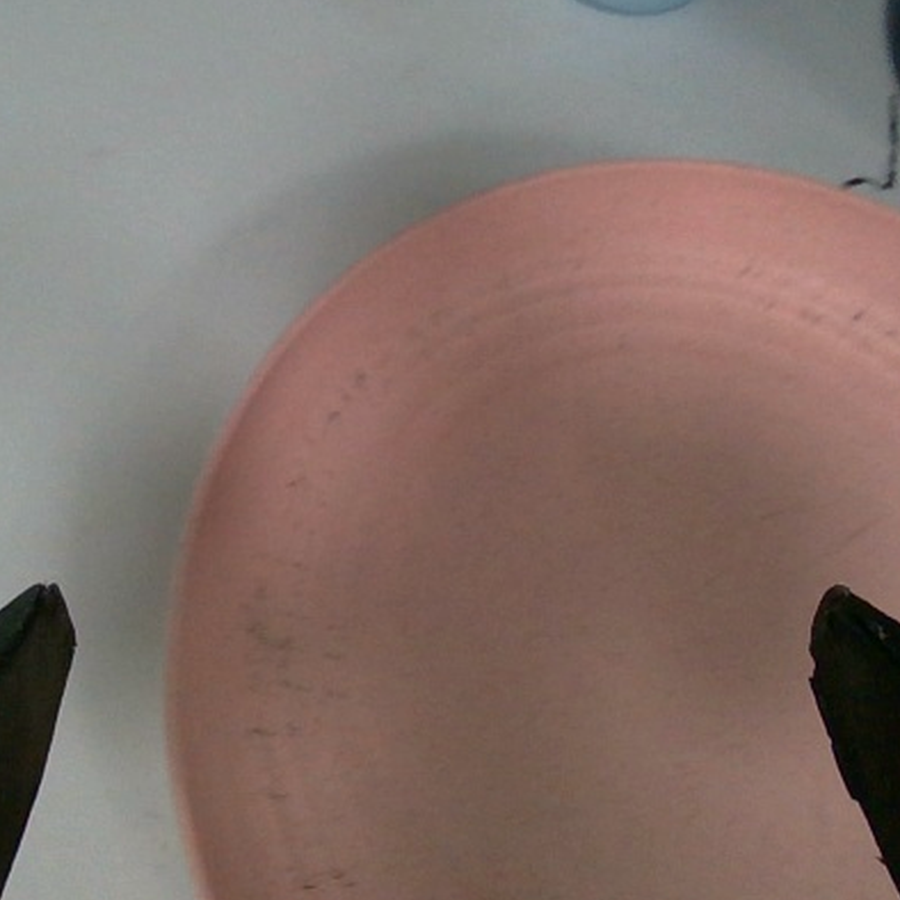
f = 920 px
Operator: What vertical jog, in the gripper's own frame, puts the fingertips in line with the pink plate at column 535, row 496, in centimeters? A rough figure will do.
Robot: down 5 centimeters
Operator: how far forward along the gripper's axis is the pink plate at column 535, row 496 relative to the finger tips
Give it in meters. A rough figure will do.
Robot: 0.09 meters
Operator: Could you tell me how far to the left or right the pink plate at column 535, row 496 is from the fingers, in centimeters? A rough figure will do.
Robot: right 4 centimeters
